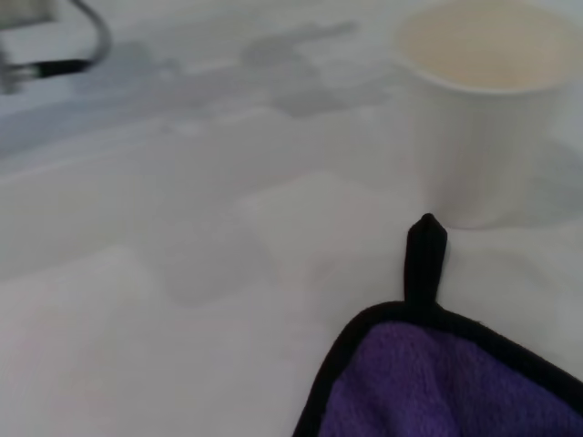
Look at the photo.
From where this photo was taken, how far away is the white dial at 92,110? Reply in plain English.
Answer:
I'd need a view that shows the white dial, and this one doesn't.
